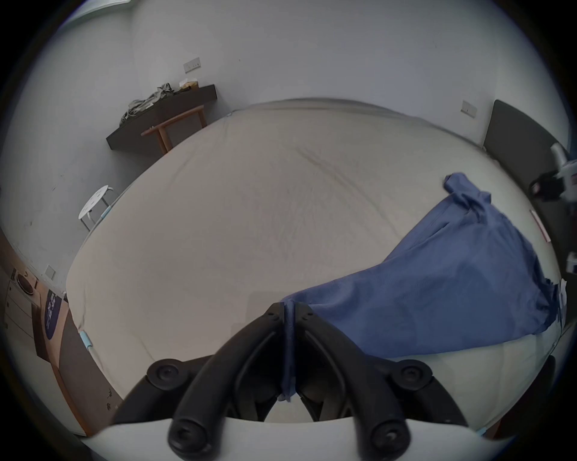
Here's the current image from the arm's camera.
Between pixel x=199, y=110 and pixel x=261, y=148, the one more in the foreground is pixel x=261, y=148.
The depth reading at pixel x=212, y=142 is 511 mm.
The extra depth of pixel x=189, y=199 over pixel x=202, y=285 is 114 mm.
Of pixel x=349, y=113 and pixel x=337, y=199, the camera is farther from pixel x=349, y=113.
